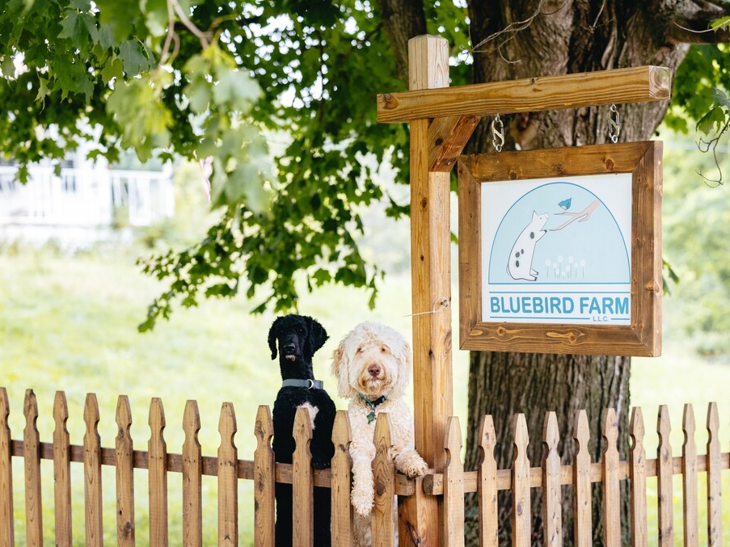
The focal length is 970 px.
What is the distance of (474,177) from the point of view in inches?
150

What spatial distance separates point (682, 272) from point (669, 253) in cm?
65

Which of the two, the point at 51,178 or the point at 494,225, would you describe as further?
the point at 51,178

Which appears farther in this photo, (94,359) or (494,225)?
(94,359)

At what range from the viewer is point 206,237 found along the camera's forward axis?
7728 mm

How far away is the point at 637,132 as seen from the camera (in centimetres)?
548

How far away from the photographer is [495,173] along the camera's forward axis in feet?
12.3

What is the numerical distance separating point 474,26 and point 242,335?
40.9 ft

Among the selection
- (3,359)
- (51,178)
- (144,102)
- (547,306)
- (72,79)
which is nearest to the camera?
(144,102)

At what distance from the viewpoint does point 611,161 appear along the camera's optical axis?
3495 millimetres

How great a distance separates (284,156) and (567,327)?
4506 millimetres

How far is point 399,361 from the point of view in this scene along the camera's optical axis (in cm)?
393

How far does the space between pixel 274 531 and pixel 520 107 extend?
203 cm

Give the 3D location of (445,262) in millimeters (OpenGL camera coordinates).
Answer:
(327, 46, -3905)

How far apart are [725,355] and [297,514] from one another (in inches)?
831

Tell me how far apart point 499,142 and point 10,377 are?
39.8ft

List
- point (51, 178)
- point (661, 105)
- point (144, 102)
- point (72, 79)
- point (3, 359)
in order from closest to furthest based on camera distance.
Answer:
1. point (144, 102)
2. point (72, 79)
3. point (661, 105)
4. point (3, 359)
5. point (51, 178)

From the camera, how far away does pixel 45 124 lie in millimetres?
7490

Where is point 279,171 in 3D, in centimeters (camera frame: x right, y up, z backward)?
(-71, 85, -806)

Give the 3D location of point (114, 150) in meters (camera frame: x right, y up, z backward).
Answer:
(-2.04, 1.00, -7.88)

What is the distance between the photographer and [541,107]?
361 cm

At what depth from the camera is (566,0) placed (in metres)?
5.01

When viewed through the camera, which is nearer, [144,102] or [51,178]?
[144,102]
